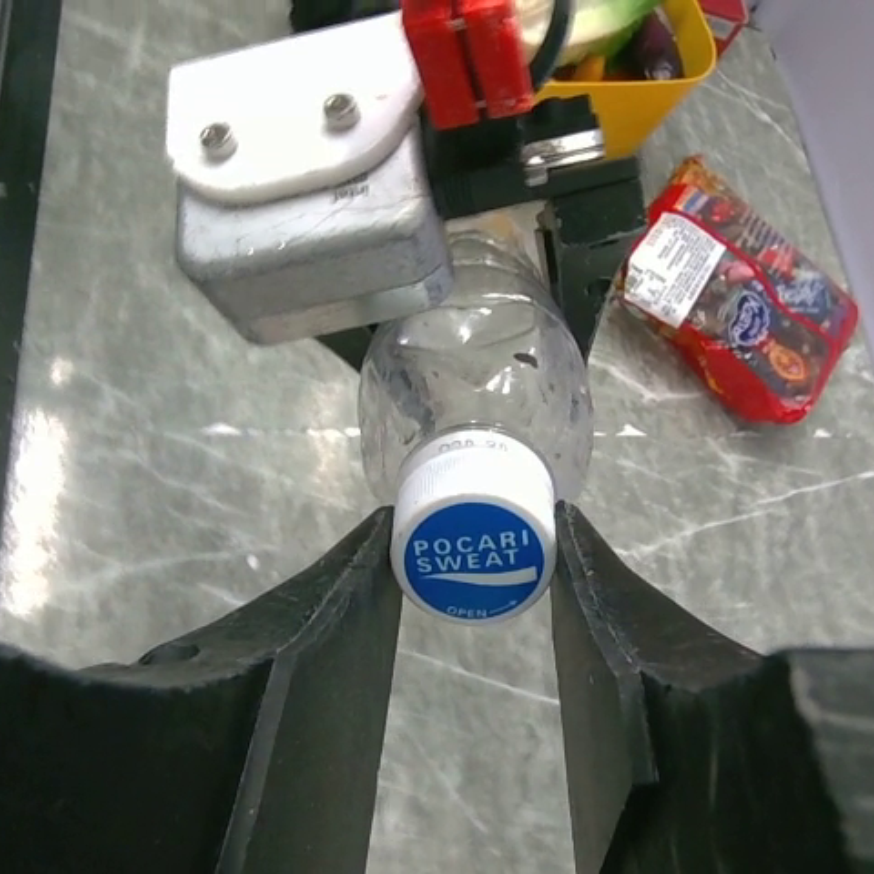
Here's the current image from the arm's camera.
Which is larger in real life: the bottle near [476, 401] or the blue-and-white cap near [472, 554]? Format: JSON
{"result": "bottle"}

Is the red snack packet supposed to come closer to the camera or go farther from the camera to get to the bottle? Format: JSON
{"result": "closer"}

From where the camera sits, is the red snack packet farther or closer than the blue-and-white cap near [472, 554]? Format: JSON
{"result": "farther"}

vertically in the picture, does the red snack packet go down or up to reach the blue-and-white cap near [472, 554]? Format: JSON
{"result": "down"}

